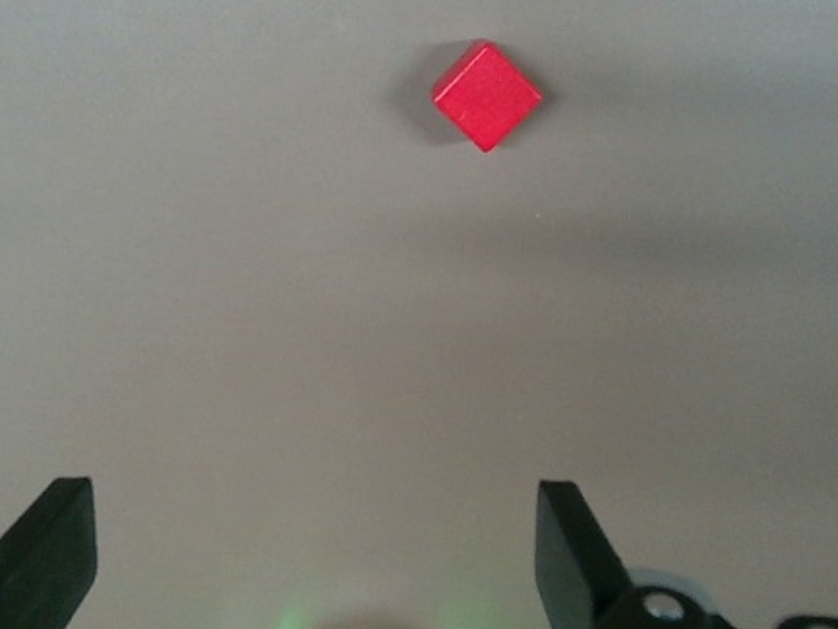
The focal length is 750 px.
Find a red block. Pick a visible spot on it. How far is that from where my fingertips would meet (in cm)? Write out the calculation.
Where the fingertips would meet: pixel (316, 527), depth ≈ 16.4 cm
Red block: pixel (484, 95), depth ≈ 46.2 cm
Forward = object depth - fingertip depth = 46.2 - 16.4 = 29.8 cm
Right of the fingertips ≈ 8.5 cm
Down from the fingertips ≈ -15.4 cm
Straight-line distance = √(forward² + right² + down²) = √(29.8² + 8.5² + (-15.4)²) = 34.6 cm
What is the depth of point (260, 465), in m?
0.618
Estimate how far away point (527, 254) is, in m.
0.546
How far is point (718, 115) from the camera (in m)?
0.507
